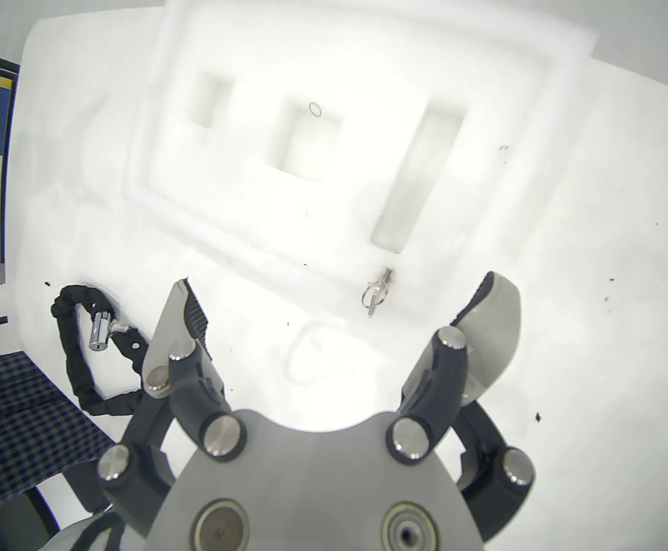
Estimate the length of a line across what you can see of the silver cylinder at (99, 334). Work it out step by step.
Real span ≈ 4.7 cm
Opposite edges: (97, 351), (103, 312)
Apparent span = √((103 − 97)² + (351 − 312)²) = 39 px
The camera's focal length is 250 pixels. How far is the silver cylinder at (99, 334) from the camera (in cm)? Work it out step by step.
Depth = focal length × real span ÷ apparent span = 250 × 4.7 ÷ 39 = 30.1 cm
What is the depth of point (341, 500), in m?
0.048
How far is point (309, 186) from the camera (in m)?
0.185
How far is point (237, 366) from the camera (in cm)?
27.0
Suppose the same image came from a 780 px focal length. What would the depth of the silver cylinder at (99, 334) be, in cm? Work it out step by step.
Depth = focal length × real span ÷ apparent span = 780 × 4.7 ÷ 39 = 94.0 cm
